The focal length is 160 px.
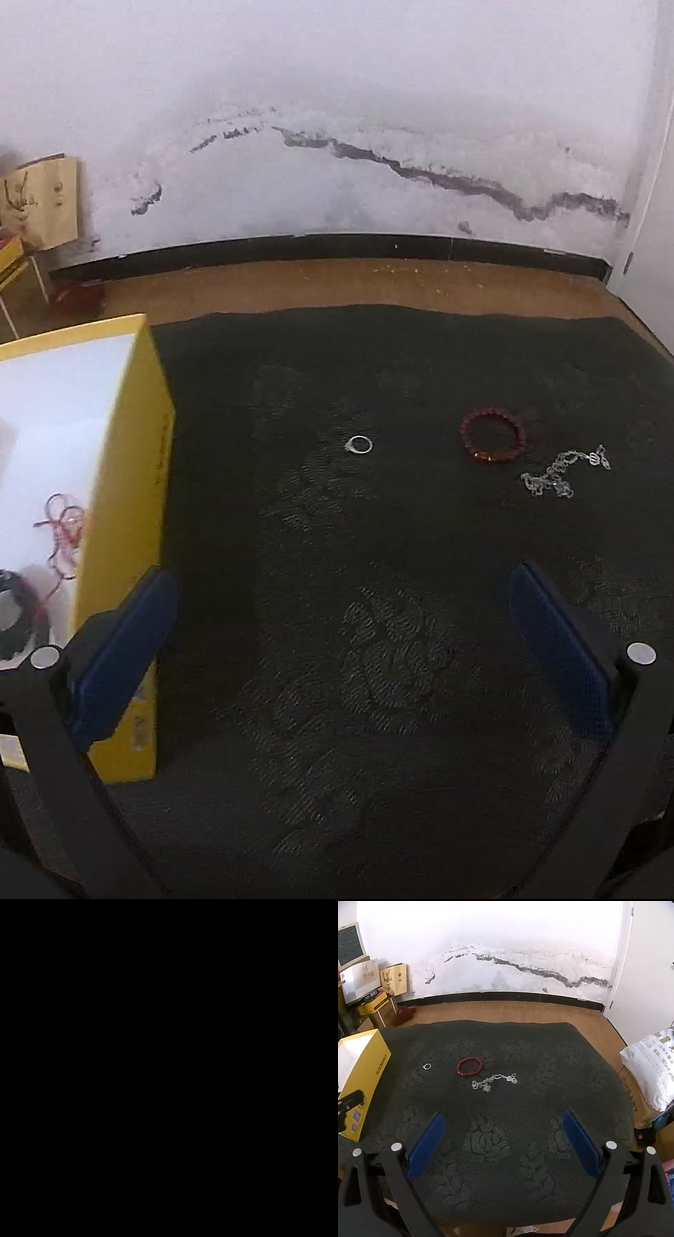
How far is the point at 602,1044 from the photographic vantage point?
119.6 cm

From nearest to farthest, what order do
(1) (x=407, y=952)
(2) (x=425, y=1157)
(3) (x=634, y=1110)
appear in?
(2) (x=425, y=1157) < (3) (x=634, y=1110) < (1) (x=407, y=952)

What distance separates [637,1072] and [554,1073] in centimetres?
56.4

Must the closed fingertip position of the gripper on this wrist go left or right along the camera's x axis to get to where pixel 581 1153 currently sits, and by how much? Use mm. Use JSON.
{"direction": "right", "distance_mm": 45}

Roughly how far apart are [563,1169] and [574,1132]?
8.53 inches

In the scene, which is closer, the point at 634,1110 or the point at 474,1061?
the point at 474,1061

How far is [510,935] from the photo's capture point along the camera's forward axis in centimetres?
106.0

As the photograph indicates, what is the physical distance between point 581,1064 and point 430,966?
1648 millimetres

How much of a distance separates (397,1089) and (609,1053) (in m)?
1.417

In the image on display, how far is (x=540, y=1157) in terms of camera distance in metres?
0.256

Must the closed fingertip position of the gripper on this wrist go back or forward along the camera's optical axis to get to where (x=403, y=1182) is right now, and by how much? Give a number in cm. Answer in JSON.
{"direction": "back", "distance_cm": 8.7}

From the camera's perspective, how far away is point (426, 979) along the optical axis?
1.336m

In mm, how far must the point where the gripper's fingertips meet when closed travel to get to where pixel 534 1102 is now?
218

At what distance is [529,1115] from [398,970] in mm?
1764

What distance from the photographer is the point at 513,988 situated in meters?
1.492

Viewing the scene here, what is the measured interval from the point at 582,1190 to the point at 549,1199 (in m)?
0.068

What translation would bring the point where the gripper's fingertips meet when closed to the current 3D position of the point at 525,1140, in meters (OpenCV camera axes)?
(0.037, 0.099, 0.150)

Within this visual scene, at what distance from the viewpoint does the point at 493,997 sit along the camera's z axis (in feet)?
5.092

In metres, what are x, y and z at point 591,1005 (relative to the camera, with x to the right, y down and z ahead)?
(1.001, -0.753, 1.557)

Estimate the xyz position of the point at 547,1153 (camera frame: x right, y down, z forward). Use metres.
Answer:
(0.078, 0.159, 0.260)

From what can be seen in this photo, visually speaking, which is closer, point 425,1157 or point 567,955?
point 425,1157

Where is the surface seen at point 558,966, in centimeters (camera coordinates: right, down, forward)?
(53.3, -102.3, 128.3)

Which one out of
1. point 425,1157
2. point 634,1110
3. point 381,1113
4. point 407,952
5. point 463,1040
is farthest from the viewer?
point 407,952

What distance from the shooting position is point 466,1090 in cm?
35.2

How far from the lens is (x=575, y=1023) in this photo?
4.472ft

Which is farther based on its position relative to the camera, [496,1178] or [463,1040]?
[463,1040]

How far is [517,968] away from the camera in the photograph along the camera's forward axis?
4.329ft
